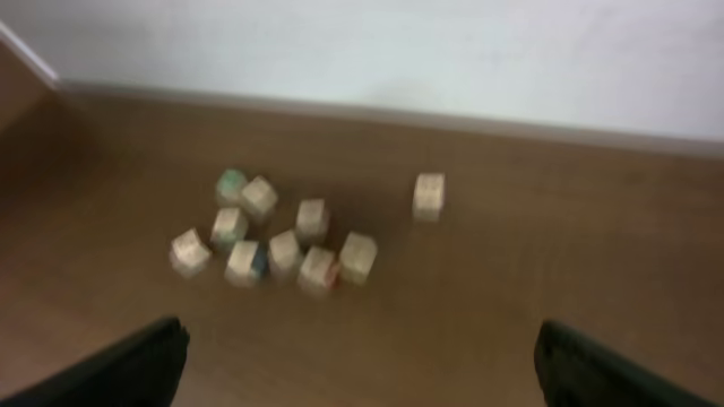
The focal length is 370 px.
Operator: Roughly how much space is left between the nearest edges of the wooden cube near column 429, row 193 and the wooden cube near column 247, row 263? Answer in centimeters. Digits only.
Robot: 18.8
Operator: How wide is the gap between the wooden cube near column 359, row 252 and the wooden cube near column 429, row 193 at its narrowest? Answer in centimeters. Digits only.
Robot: 6.6
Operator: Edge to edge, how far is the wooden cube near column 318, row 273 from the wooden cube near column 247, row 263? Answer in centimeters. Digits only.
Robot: 4.2
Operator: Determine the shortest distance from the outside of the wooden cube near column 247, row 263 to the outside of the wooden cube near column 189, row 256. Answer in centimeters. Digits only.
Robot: 2.9
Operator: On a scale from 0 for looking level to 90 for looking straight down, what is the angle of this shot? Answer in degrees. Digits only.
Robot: 53
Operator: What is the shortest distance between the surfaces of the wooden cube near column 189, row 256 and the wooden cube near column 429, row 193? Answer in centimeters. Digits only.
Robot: 26.3
